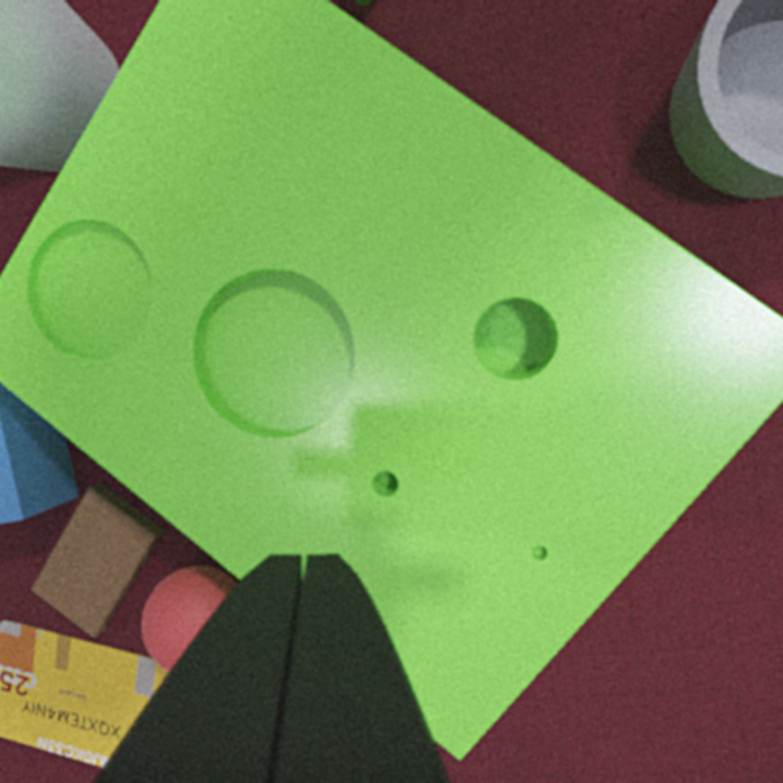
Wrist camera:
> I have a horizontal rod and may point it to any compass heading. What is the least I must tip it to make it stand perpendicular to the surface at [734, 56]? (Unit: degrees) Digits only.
90
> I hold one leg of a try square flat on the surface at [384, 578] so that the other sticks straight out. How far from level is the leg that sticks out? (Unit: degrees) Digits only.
90
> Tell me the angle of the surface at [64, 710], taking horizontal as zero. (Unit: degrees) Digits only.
0
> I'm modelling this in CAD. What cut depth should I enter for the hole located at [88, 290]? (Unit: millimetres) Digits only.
5
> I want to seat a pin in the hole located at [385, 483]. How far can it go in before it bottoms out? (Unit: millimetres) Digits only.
11
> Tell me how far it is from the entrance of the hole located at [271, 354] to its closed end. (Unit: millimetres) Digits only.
8
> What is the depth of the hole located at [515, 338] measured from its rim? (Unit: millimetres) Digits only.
21
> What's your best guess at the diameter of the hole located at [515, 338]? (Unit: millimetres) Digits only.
23
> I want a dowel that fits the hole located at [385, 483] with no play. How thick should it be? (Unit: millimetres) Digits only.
8
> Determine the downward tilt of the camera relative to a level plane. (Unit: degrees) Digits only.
80
